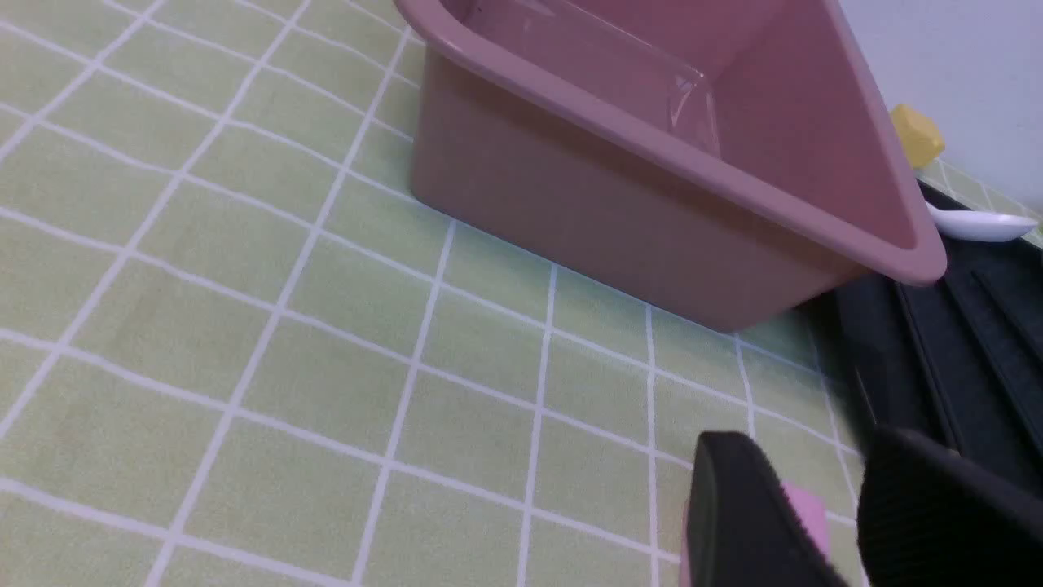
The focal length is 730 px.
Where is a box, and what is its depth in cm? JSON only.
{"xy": [612, 204], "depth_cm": 28.1}
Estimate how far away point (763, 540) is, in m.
0.09
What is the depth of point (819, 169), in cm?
35.7
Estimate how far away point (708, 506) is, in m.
0.10
